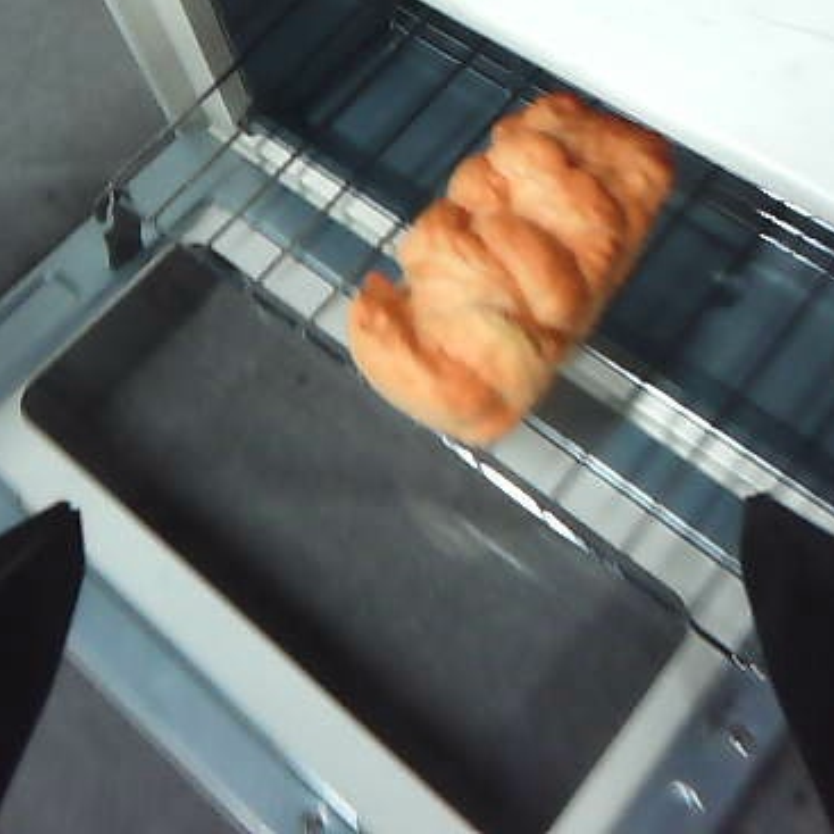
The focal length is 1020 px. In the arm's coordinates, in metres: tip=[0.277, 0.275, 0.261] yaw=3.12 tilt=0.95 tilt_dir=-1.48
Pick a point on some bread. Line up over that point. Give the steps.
Bread: pixel (512, 264)
Spot straight below the gripper: (522, 788)
Error right in the image ≈ 0.010 m
Error up in the image ≈ 0.105 m
Image right, in the arm's axes = (cos(yaw), sin(yaw)) = (cos(3.12), sin(3.12)) = (-1.000, 0.022)
Image up, in the arm's axes = (-sin(yaw), cos(yaw)) = (-0.022, -1.000)
Move = error right × image right + error up × image up = 0.010 × (-1.000, 0.022) + 0.105 × (-0.022, -1.000) = (-0.012, -0.105) m
Target = tip + move = (0.277, 0.275) + (-0.012, -0.105) = (0.265, 0.170) m
Length of the move = √((-0.012)² + (-0.105)²) = 0.106 m
Lined up before moving (within 0.02 m)? 0.106 ≥ 0.02, so no
